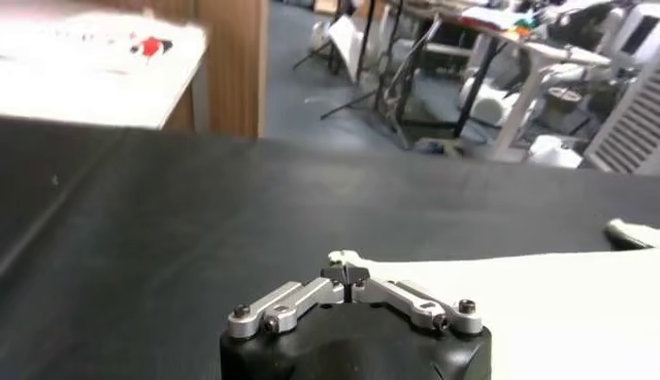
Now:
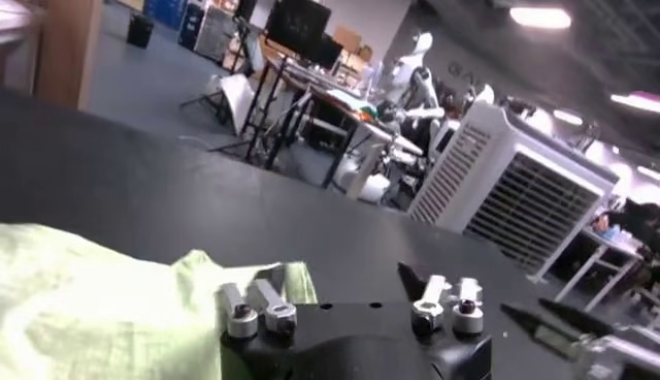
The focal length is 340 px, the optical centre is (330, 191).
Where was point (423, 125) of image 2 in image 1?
[579, 18]
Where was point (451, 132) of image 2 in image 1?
[650, 22]
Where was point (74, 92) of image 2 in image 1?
[251, 99]
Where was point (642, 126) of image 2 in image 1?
out of view
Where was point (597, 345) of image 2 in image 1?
out of view
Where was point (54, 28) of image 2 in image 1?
[219, 39]
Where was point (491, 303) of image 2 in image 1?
out of view
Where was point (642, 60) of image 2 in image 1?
out of view
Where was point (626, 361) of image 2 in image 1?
out of view
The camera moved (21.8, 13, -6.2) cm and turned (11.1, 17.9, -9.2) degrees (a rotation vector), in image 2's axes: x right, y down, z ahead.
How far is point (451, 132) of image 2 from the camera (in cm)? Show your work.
Same point in image 1: (650, 22)
Lens distortion: small
Without the rotation = (650, 22) rotated by (-11.1, -17.9, 9.2) degrees = (493, 154)
Disparity in x = 493 - 451 = 42 px
Pixels from centre = 493 - 330 = 163 px
Depth = (focal length * move right - pixels from centre * move ahead) / disparity = (340 * 21.8 - 163 * (-6.2)) / 42 = (7412 - (-1010.6)) / 42 = 8422.6 / 42 = 200.5 cm
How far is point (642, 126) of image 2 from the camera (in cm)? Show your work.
Same point in image 1: out of view, so can't triangulate
Depth by eye ~ 500.3 cm
